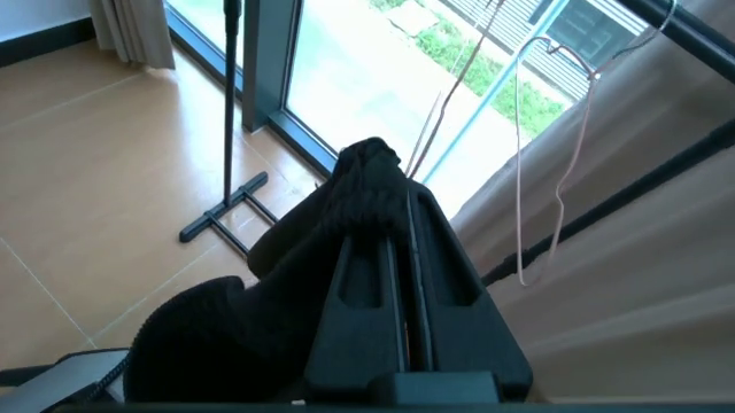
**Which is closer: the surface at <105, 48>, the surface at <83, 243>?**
the surface at <83, 243>

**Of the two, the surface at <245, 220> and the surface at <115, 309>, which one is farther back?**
the surface at <245, 220>

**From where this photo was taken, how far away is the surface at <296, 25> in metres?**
1.30 m

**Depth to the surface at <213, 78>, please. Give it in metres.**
1.63 m

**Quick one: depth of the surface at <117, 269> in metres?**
1.15 m

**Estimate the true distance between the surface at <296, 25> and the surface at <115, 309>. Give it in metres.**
1.09 m

